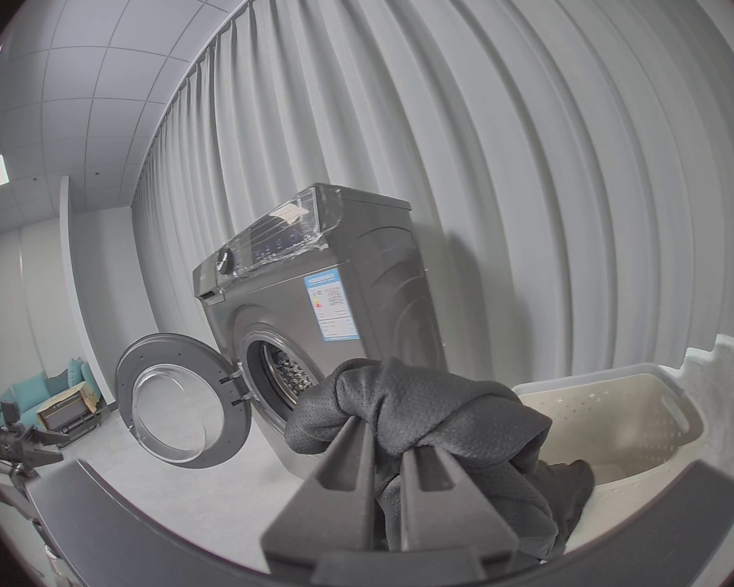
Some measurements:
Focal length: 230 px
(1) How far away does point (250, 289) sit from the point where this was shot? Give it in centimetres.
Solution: About 44.8cm.
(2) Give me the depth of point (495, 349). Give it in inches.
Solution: Estimated at 29.2in.
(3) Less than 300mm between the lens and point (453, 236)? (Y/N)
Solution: N.
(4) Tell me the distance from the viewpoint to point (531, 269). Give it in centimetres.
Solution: Close to 65.8cm.
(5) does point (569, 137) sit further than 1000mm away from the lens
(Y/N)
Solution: N.
